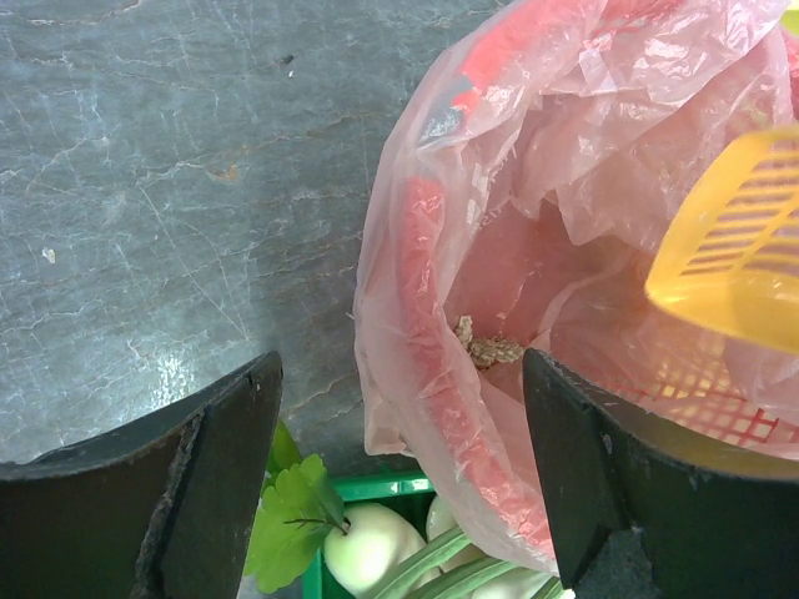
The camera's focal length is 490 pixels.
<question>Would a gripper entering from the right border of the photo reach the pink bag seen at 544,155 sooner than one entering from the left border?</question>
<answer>Yes.</answer>
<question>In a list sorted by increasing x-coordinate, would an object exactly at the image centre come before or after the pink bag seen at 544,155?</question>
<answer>Before.</answer>
